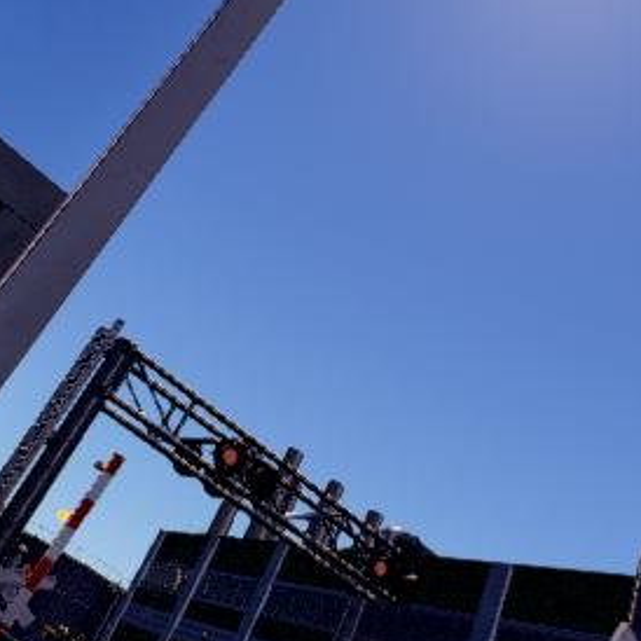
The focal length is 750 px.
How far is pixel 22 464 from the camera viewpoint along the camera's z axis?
457 inches

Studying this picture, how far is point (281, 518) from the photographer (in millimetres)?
14369

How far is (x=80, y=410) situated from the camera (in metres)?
12.6

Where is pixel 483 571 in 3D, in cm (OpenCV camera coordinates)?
(687, 1082, 3289)

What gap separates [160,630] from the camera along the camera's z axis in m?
48.3

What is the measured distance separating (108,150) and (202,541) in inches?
2059

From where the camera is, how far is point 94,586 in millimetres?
70767

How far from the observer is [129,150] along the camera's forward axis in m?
2.55

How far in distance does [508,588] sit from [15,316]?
106 feet

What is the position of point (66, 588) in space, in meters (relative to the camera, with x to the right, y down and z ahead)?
(-24.01, 25.05, 69.00)

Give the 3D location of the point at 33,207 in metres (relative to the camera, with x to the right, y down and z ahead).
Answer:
(-5.45, -2.15, 13.78)

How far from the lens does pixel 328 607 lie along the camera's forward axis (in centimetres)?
3855

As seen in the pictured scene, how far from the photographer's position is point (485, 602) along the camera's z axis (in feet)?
103

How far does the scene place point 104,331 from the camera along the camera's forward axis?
13672mm

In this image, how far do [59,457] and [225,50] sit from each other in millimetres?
10634
